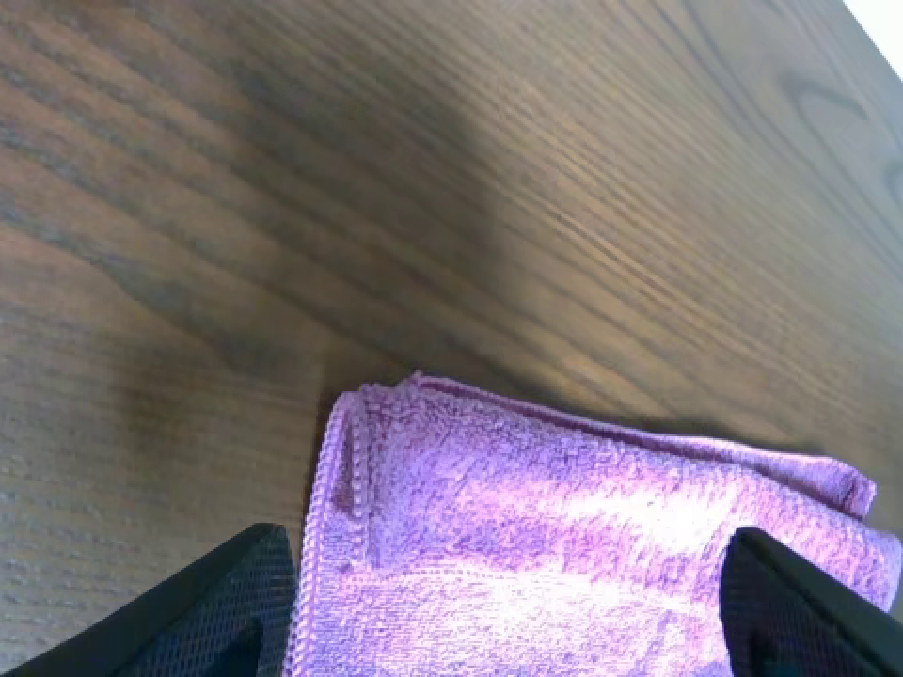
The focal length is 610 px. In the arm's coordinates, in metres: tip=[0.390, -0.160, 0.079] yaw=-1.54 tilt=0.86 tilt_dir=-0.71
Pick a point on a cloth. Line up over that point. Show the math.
Cloth: pixel (520, 527)
Spot straight below the gripper: (291, 496)
Offset right in the picture ≈ 0.068 m
Offset up in the picture ≈ -0.012 m
Picture right, in the arm's axes = (cos(yaw), sin(yaw)) = (cos(-1.54), sin(-1.54)) = (0.031, -1.000)
Picture up, in the arm's axes = (-sin(yaw), cos(yaw)) = (1.000, 0.031)
Move = offset right · picture right + offset up · picture up = 0.068 · (0.031, -1.000) + (-0.012) · (1.000, 0.031) = (-0.010, -0.068) m
Goal = tip + move = (0.390, -0.160) + (-0.010, -0.068) = (0.380, -0.228) m
Length of the move = √((-0.010)² + (-0.068)²) = 0.069 m
Lined up before the move (within 0.02 m)? 0.069 ≥ 0.02, so no
